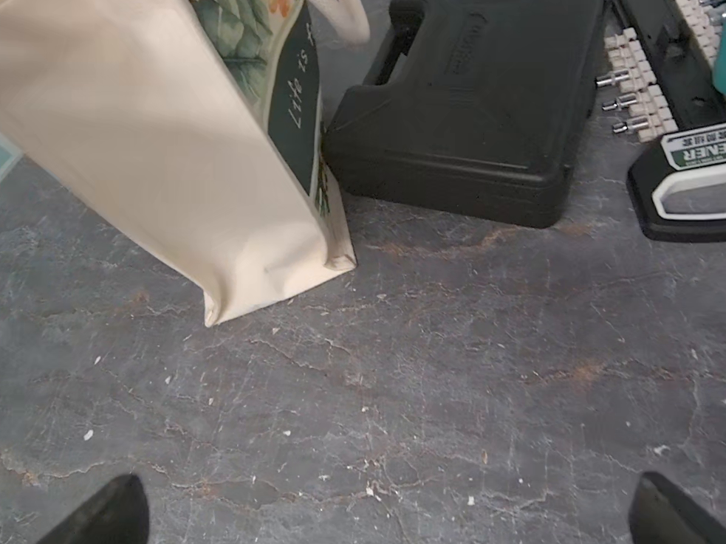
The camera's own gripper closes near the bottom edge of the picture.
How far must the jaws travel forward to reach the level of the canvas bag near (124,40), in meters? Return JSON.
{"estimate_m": 0.202}
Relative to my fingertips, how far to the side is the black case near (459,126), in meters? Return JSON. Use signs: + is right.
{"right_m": 0.047}
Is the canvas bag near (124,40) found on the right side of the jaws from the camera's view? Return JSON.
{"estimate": false}
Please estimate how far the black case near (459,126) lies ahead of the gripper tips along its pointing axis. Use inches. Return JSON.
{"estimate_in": 11.7}
